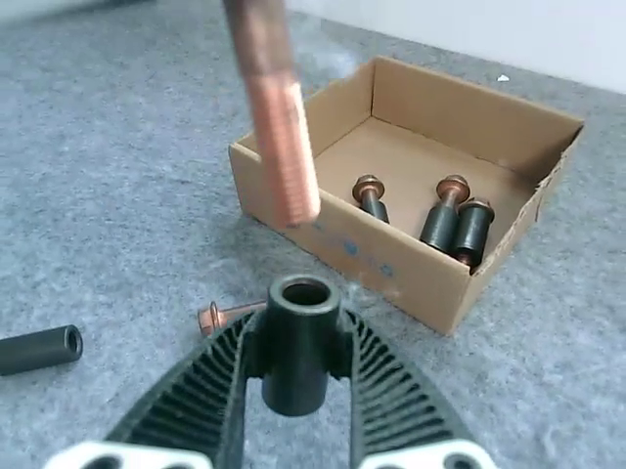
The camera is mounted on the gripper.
> In terms of distance from the camera, by what margin does the loose sleeve @ (39,350) exceed the black sleeve @ (295,344), in mm? A rough figure will do.
Approx. 96 mm.
> In terms of distance from the camera, by what margin does the point at (339,195) exceed the point at (479,289), in mm? A rough figure will do.
Approx. 71 mm.
> In terms of distance from the camera, by what margin does the point at (612,446) exceed the point at (369,424), in mm? A rough figure will do.
Approx. 98 mm.
> In terms of distance from the camera, by what margin does the point at (41,193) exceed the point at (87,398), in mm? A rough figure will do.
Approx. 102 mm.
> Has the point at (433,42) got more than 600 mm of space between it and the camera? Reply YES or NO.
NO.
> Measure how far the loose sleeve @ (39,350) and the point at (433,42) are from each other. [mm] A rough figure will do.
Approx. 429 mm.
